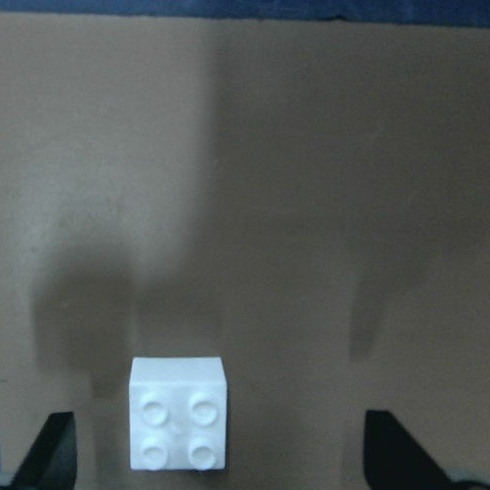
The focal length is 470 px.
Figure out the distance from the fingertips to the block. Give it in cm. Answer: 1.6 cm
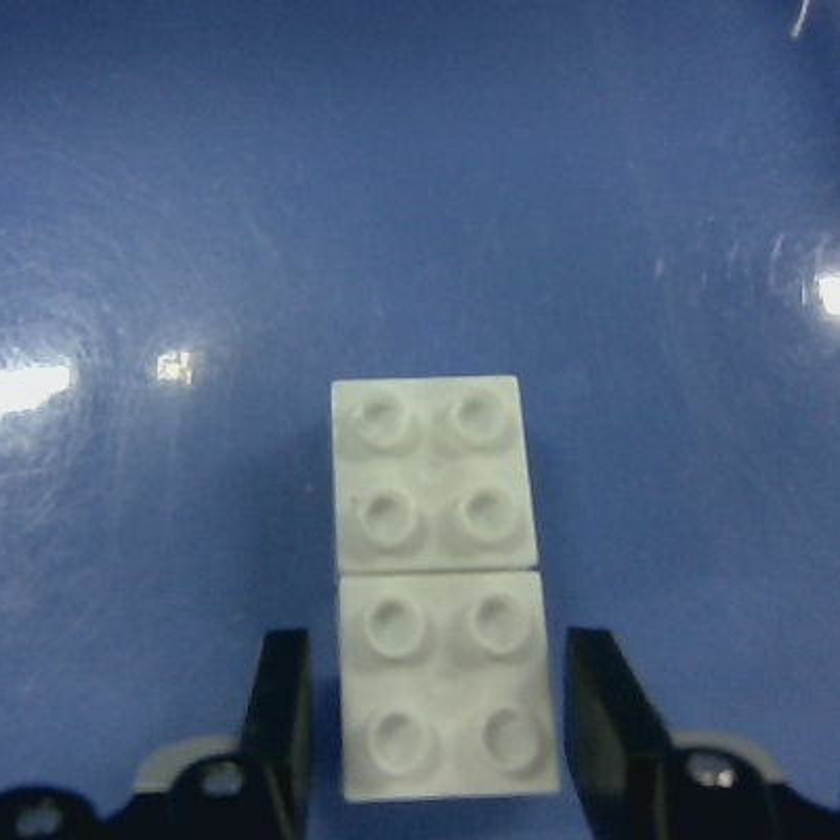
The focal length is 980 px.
Figure out the distance from the fingertips to the white blocks near column 435, row 526. Give it in cm. Answer: 2.8 cm
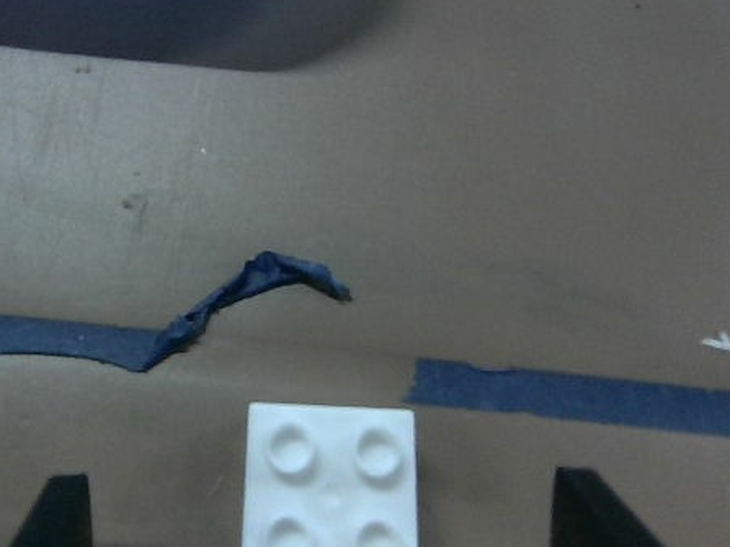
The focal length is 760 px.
Figure out the distance from the fingertips to the block. Give it in cm. Answer: 2.1 cm
